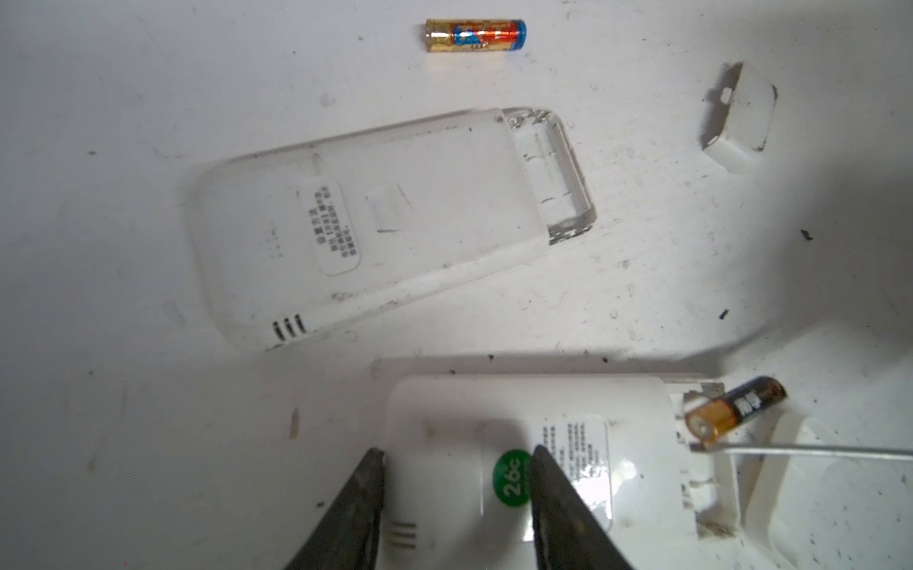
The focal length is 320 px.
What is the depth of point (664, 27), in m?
0.165
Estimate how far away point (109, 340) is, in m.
0.093
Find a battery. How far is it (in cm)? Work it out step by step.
Pixel: (448, 34)
Opposite edges: (425, 35), (525, 35)
Span in pixels = 525 - 425 = 100 px
True span ≈ 4.2 cm
Distance = focal length · true span / span in pixels = 320 · 4.2 / 100 = 13.4 cm
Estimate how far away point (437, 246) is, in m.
0.103
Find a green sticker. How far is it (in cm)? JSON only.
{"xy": [511, 468], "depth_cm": 9.6}
